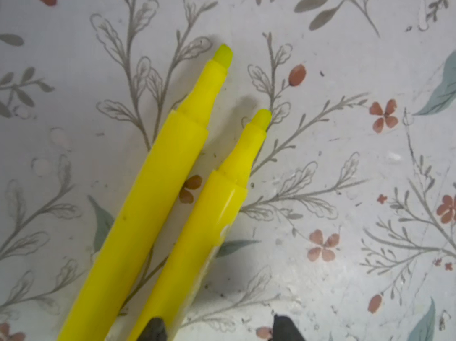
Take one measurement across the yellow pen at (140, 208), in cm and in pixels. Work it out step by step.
Actual size ≈ 1.4 cm
Edges: (125, 201), (165, 221)
Size in pixels = sqrt((165 - 125)^2 + (221 - 201)^2) = 45 px
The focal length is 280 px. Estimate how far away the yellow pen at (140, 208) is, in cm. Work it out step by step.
Depth = focal length * actual size / size in pixels = 280 * 1.4 / 45 = 8.7 cm
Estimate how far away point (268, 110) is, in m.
0.101
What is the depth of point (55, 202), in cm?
9.9
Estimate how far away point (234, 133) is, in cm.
10.1
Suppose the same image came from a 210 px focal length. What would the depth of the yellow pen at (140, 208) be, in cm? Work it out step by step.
Depth = focal length * actual size / size in pixels = 210 * 1.4 / 45 = 6.5 cm
